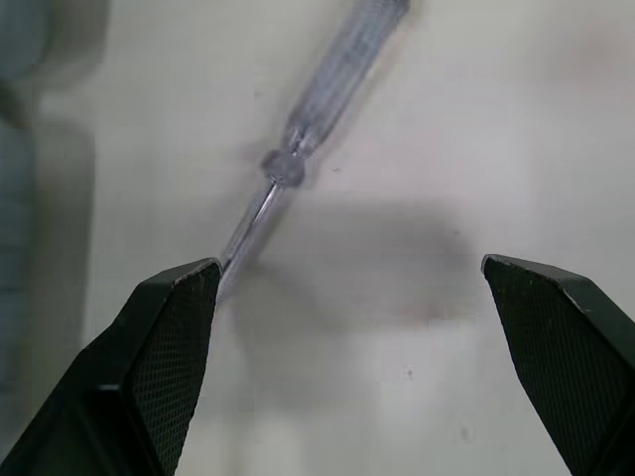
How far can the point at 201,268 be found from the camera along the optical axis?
0.294ft

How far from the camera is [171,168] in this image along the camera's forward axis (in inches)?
4.40

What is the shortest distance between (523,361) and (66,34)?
0.152 meters

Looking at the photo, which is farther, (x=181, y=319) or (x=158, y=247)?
(x=158, y=247)

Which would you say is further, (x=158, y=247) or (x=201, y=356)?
(x=158, y=247)

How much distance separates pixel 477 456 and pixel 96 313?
0.109 meters

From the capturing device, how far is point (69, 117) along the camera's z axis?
0.113 meters

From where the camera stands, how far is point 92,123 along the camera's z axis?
11.4cm

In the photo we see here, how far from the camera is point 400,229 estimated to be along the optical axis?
0.359ft

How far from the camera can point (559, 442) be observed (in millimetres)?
72

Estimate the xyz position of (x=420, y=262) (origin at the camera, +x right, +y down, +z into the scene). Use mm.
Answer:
(28, 7, 108)

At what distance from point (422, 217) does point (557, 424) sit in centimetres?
5.8

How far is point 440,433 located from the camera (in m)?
0.102

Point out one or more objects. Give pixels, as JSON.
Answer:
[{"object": "clear-handled steel screwdriver", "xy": [315, 116]}]

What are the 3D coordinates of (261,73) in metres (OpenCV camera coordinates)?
(-0.017, -0.048, 0.113)

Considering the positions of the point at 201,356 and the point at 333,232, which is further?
the point at 333,232

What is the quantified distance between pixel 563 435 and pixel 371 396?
0.047 metres

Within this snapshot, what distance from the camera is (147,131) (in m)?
0.113
